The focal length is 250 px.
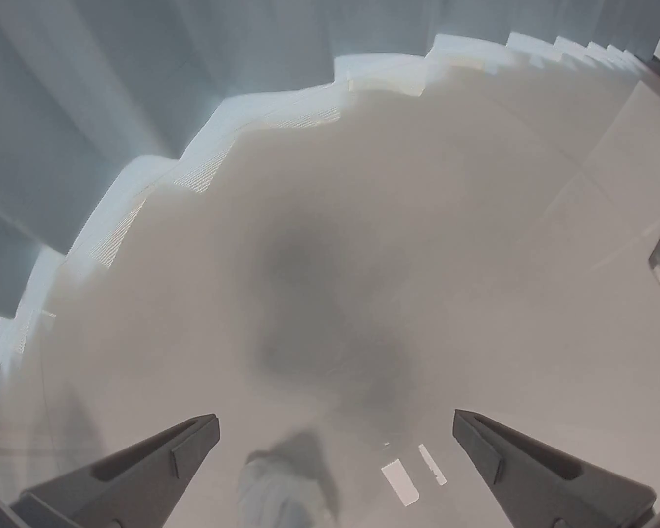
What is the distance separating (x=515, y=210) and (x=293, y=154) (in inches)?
9.84

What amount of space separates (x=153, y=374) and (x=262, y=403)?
0.402 ft

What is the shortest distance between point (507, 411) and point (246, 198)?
319 millimetres

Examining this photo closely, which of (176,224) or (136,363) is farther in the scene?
(176,224)

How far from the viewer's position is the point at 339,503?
135 mm

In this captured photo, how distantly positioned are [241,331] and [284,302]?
46 millimetres

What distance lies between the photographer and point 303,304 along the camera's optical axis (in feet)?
0.689

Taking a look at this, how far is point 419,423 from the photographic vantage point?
0.504ft

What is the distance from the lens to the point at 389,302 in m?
0.198

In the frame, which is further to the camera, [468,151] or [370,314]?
[468,151]

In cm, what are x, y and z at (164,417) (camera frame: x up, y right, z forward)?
(-13.7, -15.7, 18.4)

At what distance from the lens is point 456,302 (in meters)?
0.189

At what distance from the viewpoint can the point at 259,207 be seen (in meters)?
0.266

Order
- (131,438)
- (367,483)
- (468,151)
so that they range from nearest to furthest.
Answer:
(367,483) → (131,438) → (468,151)

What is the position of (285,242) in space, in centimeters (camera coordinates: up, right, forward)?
(2.1, -4.2, 24.0)

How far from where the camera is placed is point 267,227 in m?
0.252

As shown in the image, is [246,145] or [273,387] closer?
[273,387]

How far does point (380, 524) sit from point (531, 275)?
23.9 cm

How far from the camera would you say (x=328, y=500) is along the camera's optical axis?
13.8 cm

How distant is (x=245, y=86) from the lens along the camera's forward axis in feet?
1.018

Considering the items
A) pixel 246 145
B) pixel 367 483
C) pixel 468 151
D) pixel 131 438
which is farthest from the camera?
pixel 246 145

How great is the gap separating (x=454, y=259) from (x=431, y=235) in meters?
0.030

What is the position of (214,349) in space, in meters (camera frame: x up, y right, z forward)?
(-0.073, -0.103, 0.205)
